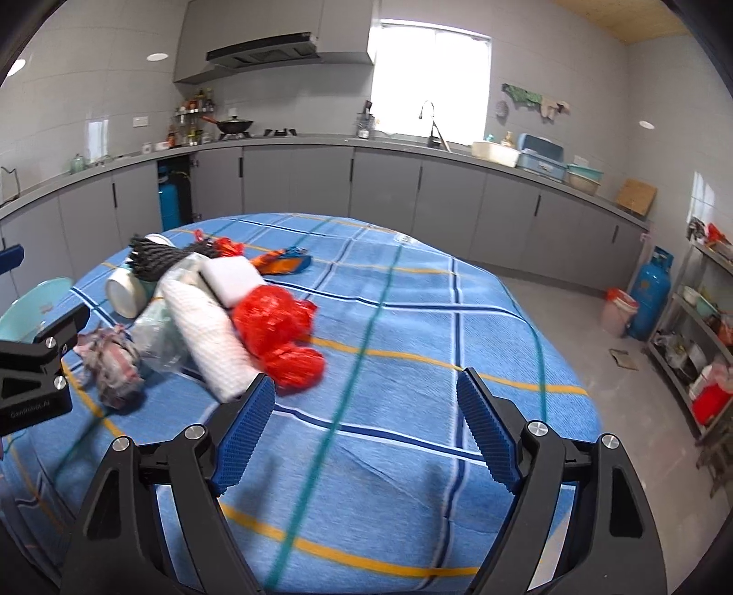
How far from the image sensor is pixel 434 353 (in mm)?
227

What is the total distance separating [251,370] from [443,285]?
9.00 inches

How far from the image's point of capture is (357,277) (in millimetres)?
343

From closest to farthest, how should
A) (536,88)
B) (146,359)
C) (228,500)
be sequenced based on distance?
1. (228,500)
2. (146,359)
3. (536,88)

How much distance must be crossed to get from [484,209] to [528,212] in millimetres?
337

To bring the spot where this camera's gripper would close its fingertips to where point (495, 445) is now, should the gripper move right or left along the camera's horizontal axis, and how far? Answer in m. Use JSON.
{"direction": "right", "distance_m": 0.040}

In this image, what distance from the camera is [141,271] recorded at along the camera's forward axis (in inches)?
8.02

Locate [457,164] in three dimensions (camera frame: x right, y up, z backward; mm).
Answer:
(597, 860, -1569)

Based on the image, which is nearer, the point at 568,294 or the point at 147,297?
the point at 147,297

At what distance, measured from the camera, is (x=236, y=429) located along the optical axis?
0.07 m

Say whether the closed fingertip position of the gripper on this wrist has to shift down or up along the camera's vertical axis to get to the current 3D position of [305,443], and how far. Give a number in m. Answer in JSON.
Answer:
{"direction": "down", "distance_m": 0.047}

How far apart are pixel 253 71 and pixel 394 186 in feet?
5.95

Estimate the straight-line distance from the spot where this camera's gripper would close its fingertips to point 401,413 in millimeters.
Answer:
63

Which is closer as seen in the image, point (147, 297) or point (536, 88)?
point (147, 297)

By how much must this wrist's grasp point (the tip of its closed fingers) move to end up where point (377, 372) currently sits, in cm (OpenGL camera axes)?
(1.0, -1.8, -8.0)

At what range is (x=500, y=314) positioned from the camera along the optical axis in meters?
0.26

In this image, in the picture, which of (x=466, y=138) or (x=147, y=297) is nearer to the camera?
(x=147, y=297)

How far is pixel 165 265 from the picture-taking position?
8.83 inches

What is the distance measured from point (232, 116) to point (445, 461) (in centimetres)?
265.6

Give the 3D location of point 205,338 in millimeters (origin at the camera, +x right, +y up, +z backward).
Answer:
(-111, -27, -177)

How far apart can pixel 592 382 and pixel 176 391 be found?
5.259ft

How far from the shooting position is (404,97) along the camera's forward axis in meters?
1.85

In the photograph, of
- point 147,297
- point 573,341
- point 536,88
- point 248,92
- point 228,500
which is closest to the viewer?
point 228,500

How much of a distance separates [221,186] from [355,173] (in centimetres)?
103.4

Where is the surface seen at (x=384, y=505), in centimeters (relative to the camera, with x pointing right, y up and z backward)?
(1.1, -10.4, -11.6)

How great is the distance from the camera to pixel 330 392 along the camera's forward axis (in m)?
0.19

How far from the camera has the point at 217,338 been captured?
0.18 m
